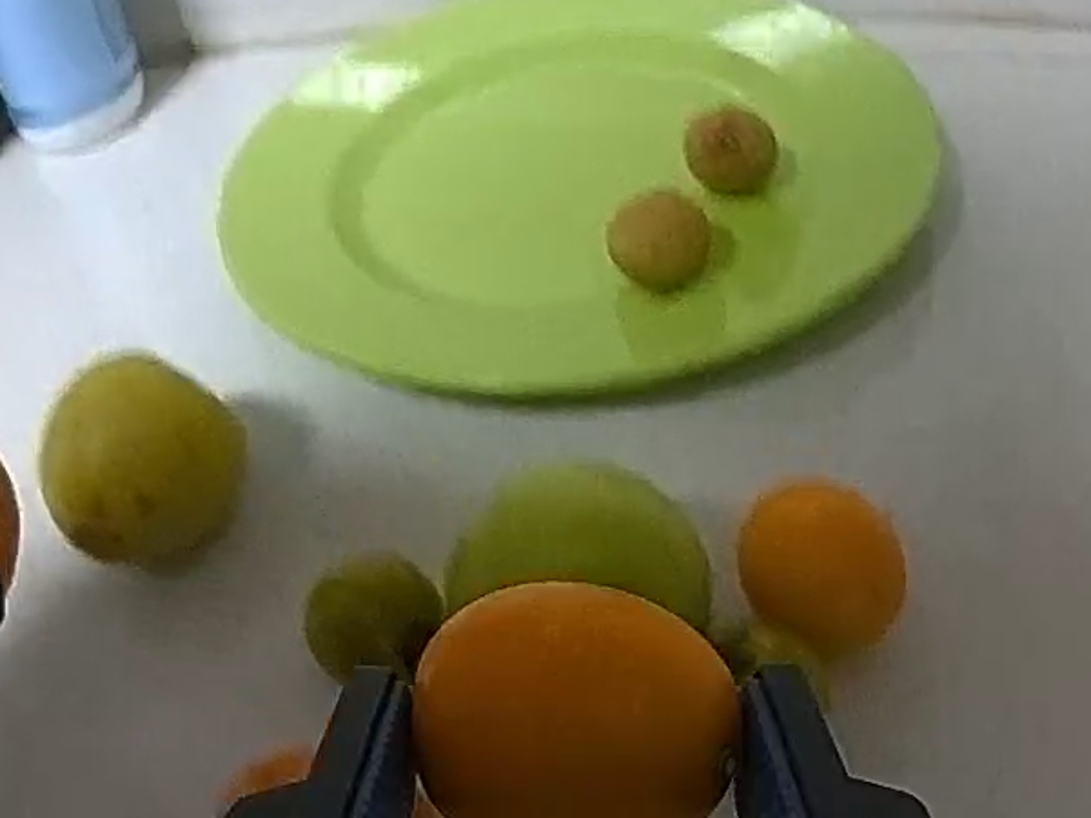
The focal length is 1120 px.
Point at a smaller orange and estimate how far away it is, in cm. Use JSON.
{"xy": [825, 568], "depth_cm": 20.4}
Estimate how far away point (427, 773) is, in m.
0.113
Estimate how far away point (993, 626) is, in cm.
21.8
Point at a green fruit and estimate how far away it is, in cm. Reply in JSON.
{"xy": [603, 526], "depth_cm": 19.4}
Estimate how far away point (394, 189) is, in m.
0.349
